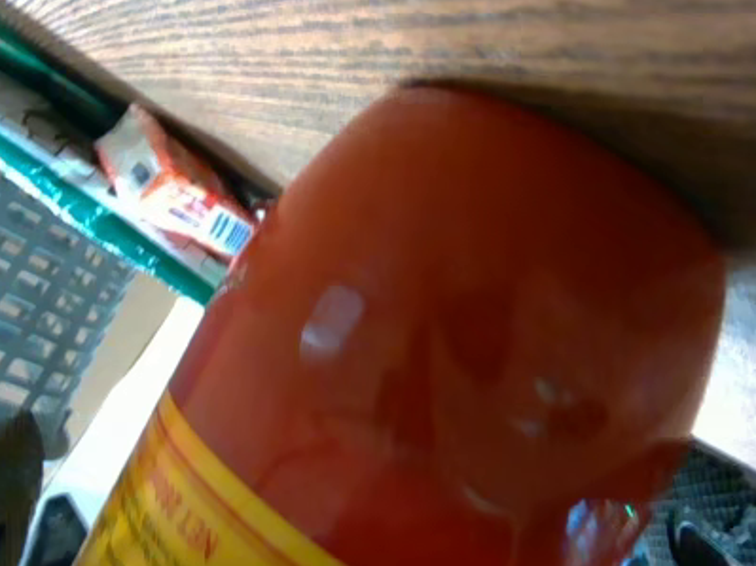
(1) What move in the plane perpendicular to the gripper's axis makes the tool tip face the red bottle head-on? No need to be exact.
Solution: Right by 0.01 m and up by 0.03 m
